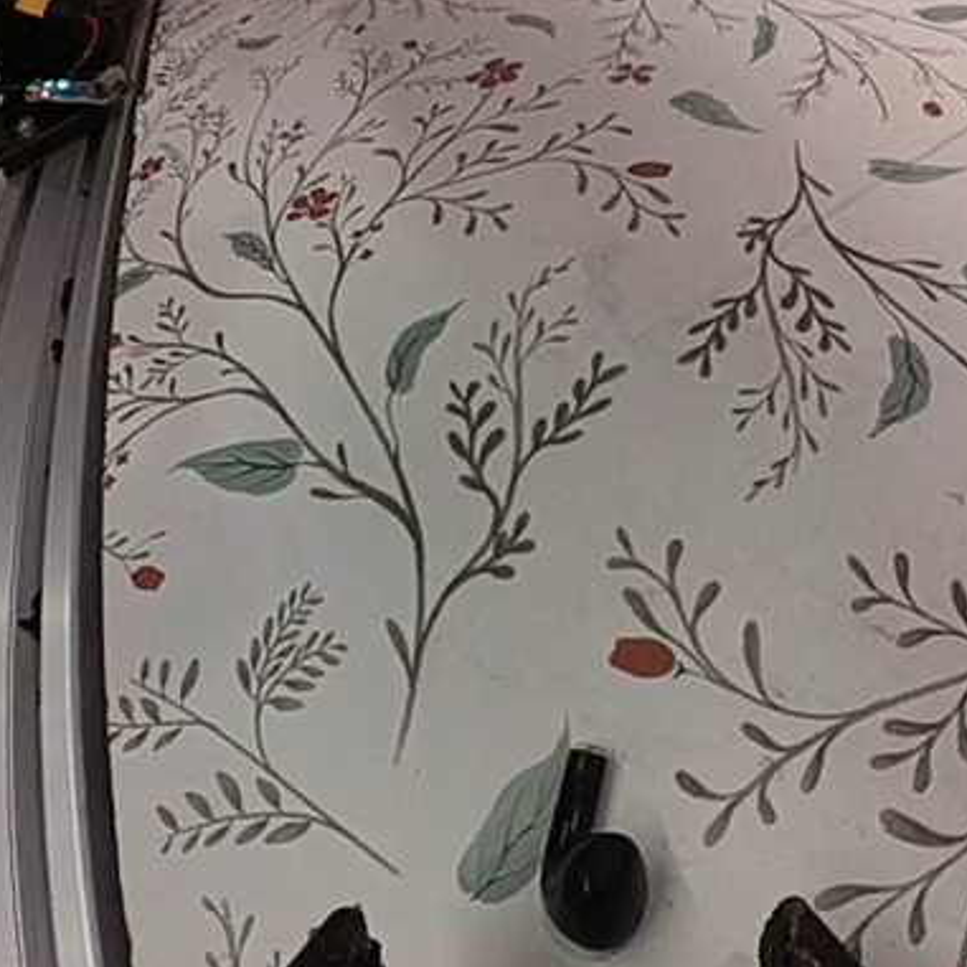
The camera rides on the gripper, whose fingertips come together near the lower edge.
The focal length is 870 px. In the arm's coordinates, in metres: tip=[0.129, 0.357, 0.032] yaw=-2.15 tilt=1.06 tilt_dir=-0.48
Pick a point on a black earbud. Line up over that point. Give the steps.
Black earbud: pixel (592, 879)
Going straight down, the gripper lands at: (590, 957)
Gap right in the image ≈ 0.001 m
Gap up in the image ≈ 0.009 m
Image right, in the arm's axes = (cos(yaw), sin(yaw)) = (cos(-2.15), sin(-2.15)) = (-0.547, -0.837)
Image up, in the arm's axes = (-sin(yaw), cos(yaw)) = (0.837, -0.547)
Move = gap right · image right + gap up · image up = 0.001 · (-0.547, -0.837) + 0.009 · (0.837, -0.547) = (0.007, -0.006) m
Target = tip + move = (0.129, 0.357) + (0.007, -0.006) = (0.136, 0.351) m
Length of the move = √(0.007² + (-0.006)²) = 0.009 m
Lined up already (within 0.02 m)? 0.009 < 0.02, so yes
